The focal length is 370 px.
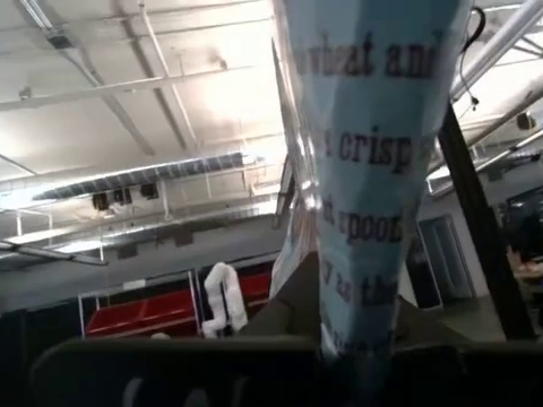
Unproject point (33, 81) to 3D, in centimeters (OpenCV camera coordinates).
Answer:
(-171.3, -87.7, 275.8)

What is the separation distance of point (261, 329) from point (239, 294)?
2.563 m

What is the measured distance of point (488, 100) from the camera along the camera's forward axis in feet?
12.810

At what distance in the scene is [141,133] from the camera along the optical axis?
3.560m

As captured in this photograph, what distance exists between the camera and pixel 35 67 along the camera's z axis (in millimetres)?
2647

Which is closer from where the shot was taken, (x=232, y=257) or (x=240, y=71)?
(x=240, y=71)

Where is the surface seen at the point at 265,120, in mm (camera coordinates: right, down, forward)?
(-55, -820, 3645)

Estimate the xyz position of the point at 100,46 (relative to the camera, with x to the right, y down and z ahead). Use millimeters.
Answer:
(-1162, -1067, 2577)

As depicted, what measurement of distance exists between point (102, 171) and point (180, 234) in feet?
4.429

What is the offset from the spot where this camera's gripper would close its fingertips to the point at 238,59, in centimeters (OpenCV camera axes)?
(-27.0, -112.9, 274.1)

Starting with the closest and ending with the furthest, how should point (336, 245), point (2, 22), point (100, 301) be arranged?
point (336, 245) → point (2, 22) → point (100, 301)

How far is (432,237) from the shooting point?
4635 millimetres

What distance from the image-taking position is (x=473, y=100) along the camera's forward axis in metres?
3.732

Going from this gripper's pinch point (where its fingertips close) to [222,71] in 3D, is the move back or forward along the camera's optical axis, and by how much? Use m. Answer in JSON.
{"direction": "forward", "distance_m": 2.776}

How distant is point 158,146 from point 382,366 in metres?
3.940

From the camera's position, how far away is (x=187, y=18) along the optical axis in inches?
96.48

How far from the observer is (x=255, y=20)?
99.88 inches

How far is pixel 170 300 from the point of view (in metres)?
4.194

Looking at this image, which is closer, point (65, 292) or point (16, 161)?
point (16, 161)

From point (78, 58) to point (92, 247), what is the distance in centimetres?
286.3

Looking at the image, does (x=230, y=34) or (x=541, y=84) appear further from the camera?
(x=541, y=84)

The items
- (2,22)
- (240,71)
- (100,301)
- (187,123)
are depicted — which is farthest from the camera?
(100,301)

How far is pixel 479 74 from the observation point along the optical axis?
10.106 ft

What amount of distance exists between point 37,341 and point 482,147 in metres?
5.653

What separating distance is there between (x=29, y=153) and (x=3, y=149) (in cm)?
19.2

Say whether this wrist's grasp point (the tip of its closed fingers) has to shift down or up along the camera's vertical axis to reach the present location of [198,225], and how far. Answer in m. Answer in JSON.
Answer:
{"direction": "down", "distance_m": 0.271}

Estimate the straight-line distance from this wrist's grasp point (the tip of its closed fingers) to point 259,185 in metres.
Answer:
4.588
